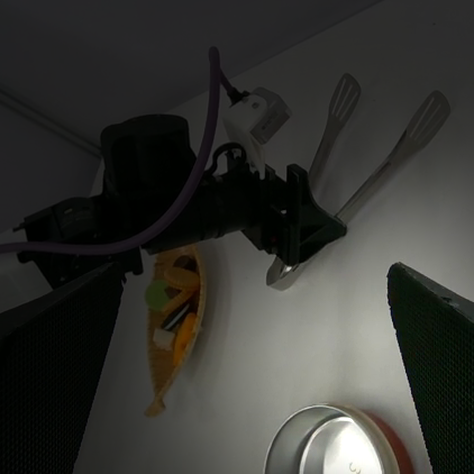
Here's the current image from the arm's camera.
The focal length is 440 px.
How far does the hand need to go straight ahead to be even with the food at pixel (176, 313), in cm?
17.2
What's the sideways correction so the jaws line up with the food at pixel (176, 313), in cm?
left: 10.3
